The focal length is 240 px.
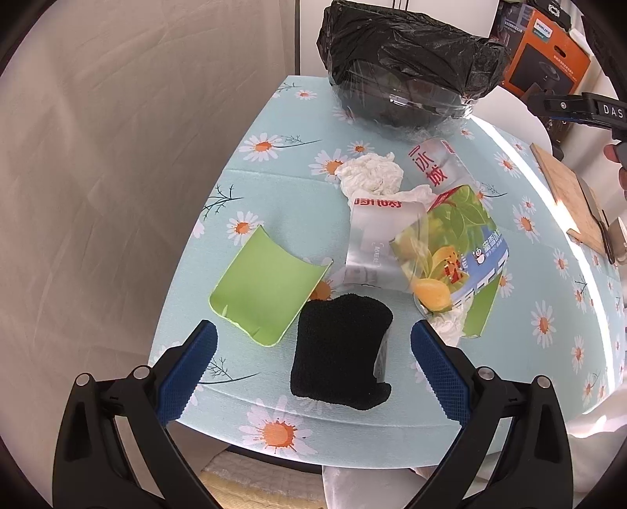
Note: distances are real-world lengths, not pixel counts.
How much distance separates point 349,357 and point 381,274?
0.064 m

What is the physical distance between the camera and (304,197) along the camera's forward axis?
261mm

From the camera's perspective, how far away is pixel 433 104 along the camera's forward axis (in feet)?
0.738

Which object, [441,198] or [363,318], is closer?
[363,318]

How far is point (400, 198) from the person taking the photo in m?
0.219

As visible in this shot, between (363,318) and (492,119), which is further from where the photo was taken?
(492,119)

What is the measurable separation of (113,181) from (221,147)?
0.385m

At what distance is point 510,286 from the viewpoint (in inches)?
8.60

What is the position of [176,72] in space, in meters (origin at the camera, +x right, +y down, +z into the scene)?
(-0.277, -0.369, 0.324)

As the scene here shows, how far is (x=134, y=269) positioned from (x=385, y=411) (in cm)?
47.1

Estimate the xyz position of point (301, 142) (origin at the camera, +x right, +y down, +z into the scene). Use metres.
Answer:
(-0.016, -0.152, 0.303)

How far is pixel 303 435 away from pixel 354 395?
0.246 ft

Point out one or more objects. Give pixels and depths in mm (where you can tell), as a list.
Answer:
- crumpled white tissue (372, 172): 239 mm
- orange box (549, 58)
- black cloth (341, 352): 147 mm
- printed drink cup (454, 258): 166 mm

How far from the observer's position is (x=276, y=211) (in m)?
0.253

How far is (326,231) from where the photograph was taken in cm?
24.4

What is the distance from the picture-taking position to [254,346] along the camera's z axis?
19.5 centimetres

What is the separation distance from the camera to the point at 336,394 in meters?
0.137

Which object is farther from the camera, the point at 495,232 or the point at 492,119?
the point at 492,119
